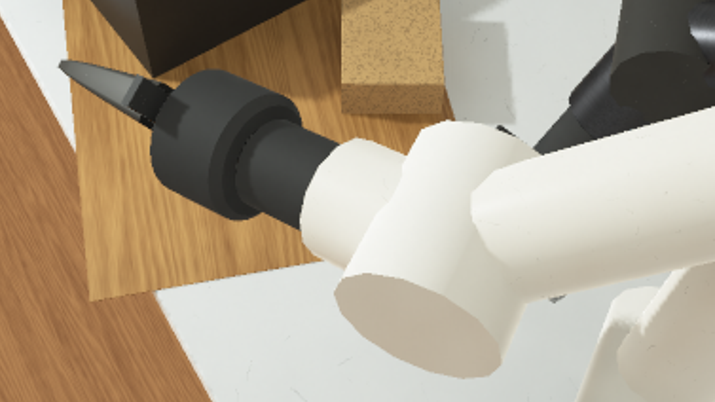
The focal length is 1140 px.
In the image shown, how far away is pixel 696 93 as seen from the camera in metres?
0.65

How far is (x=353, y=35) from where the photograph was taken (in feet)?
3.32

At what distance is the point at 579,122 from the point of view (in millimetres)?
697

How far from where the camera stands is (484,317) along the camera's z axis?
49.3cm

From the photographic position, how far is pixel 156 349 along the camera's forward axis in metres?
1.92

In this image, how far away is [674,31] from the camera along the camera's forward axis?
0.64m

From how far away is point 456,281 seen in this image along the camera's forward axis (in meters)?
0.49

